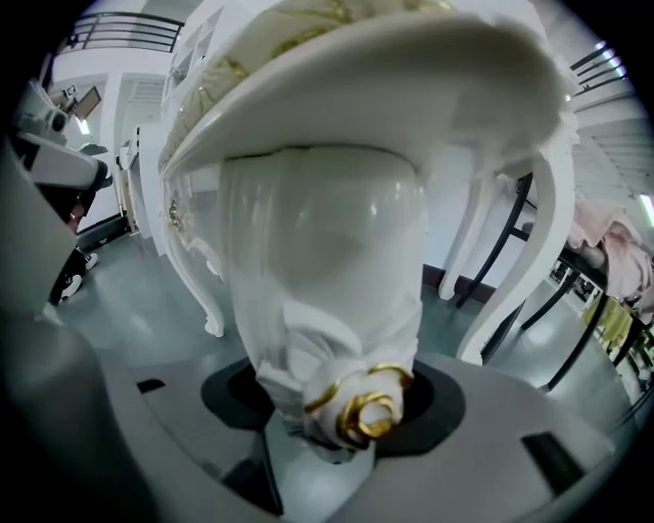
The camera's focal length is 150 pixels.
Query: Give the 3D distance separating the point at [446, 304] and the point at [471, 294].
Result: 14.1 cm
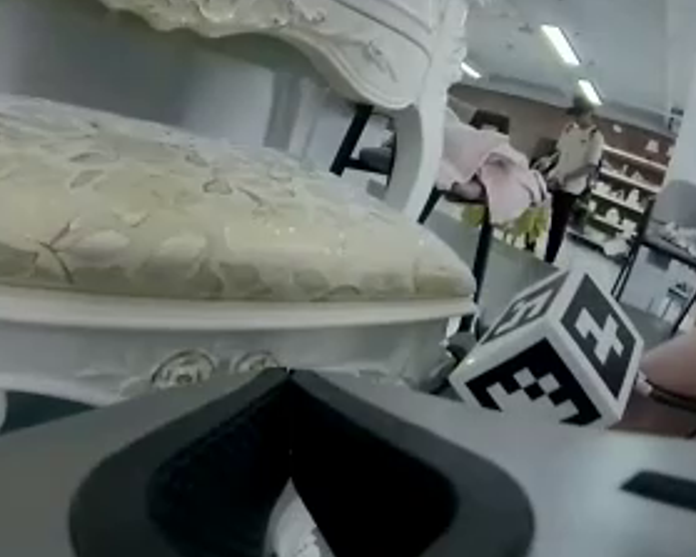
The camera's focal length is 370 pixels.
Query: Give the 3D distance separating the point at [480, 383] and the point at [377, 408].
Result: 13.4 cm
